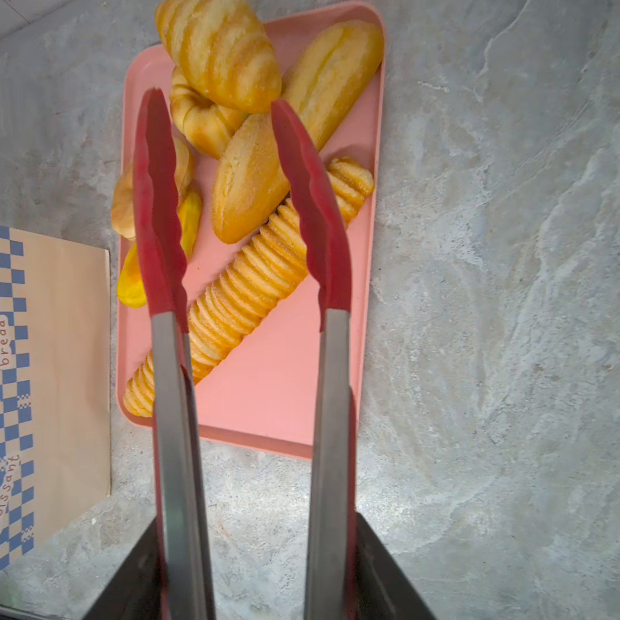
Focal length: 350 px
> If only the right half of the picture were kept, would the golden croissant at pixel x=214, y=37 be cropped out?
yes
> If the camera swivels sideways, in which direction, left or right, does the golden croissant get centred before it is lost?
left
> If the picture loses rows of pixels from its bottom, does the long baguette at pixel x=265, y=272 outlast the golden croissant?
no
